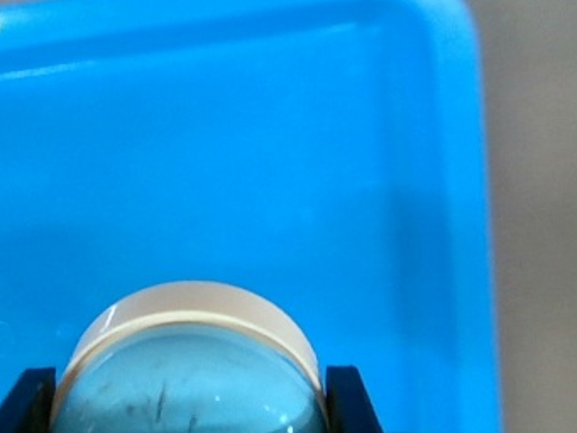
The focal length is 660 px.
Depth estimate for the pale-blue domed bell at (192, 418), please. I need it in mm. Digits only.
123
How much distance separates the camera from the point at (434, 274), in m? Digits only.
0.251
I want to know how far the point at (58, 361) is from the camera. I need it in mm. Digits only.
278
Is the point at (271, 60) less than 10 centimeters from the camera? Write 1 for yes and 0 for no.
0
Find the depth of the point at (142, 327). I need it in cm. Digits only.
13.5
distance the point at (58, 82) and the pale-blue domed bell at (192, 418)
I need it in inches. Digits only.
6.4
